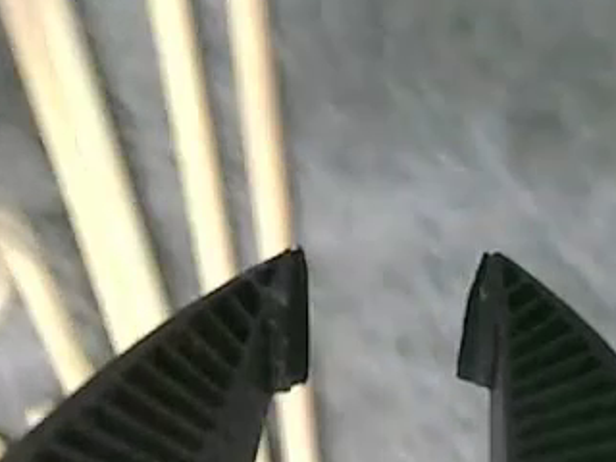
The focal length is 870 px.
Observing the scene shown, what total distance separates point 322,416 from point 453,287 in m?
0.035

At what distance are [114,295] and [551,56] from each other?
9.0cm

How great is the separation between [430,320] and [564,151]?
0.127 ft

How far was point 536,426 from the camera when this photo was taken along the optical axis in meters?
0.095

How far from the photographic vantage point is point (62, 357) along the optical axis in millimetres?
172

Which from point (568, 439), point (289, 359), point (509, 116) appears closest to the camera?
point (568, 439)

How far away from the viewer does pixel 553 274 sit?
15.0cm

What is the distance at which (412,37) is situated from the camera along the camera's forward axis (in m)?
0.145

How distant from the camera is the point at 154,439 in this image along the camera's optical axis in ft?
0.313

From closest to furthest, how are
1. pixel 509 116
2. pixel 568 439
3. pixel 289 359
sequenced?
pixel 568 439 → pixel 289 359 → pixel 509 116

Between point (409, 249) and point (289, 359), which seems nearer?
point (289, 359)

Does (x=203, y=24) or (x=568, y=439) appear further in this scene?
(x=203, y=24)

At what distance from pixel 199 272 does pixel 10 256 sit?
0.115 feet

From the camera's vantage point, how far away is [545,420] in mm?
96

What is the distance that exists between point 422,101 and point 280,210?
32 mm

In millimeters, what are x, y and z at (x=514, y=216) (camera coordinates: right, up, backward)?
(36, 2, -149)

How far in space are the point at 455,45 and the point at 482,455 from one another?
0.074 meters

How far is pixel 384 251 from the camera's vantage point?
0.155 meters

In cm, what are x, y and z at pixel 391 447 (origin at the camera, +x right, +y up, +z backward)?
(1.6, -4.0, -16.5)

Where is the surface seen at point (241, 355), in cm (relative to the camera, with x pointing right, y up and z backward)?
(-0.8, -1.5, -11.0)

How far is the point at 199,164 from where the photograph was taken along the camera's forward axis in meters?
0.157

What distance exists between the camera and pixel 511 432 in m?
0.094

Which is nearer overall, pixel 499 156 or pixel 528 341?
pixel 528 341
